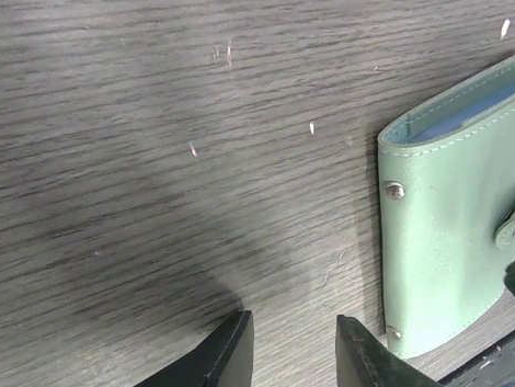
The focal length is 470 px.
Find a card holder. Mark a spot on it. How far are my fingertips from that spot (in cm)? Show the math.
Where the fingertips would meet: pixel (289, 322), depth ≈ 14.9 cm
Card holder: pixel (462, 163), depth ≈ 14.6 cm
Forward = object depth - fingertip depth = 14.6 - 14.9 = -0.3 cm
Right of the fingertips ≈ 5.4 cm
Down from the fingertips ≈ -4.9 cm
Total distance = √(forward² + right² + down²) = √((-0.3)² + 5.4² + (-4.9)²) = 7.3 cm
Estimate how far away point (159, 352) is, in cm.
13.7
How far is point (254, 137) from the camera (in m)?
0.12
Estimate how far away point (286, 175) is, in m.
0.13
